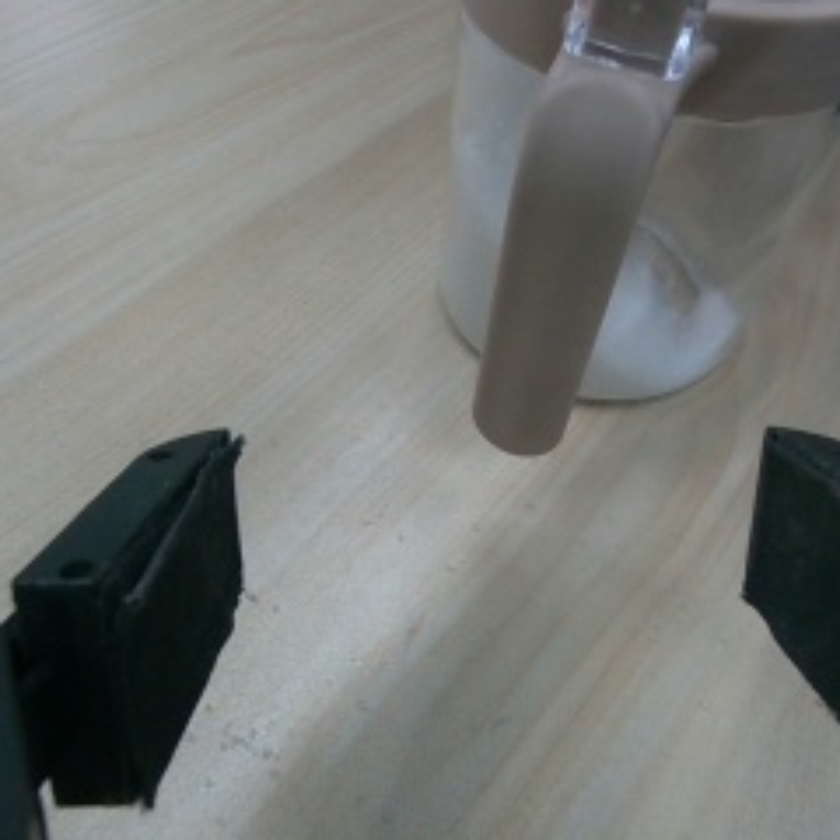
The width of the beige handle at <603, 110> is 1.7 cm.
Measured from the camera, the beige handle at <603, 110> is 10.0 cm away.
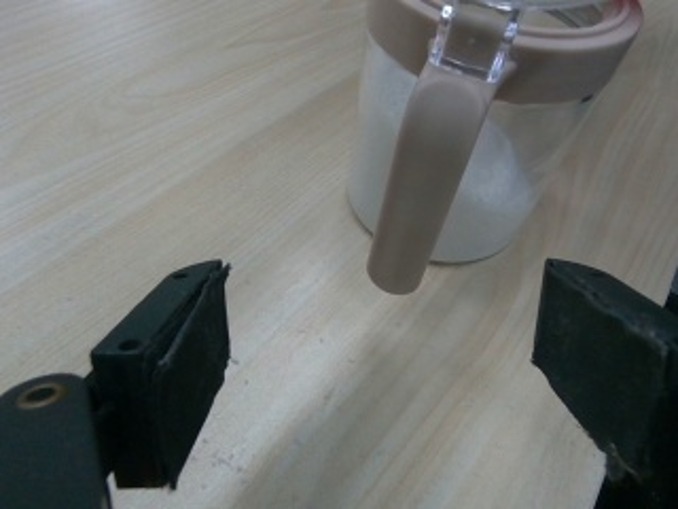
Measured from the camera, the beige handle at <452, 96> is 10.5 cm away.
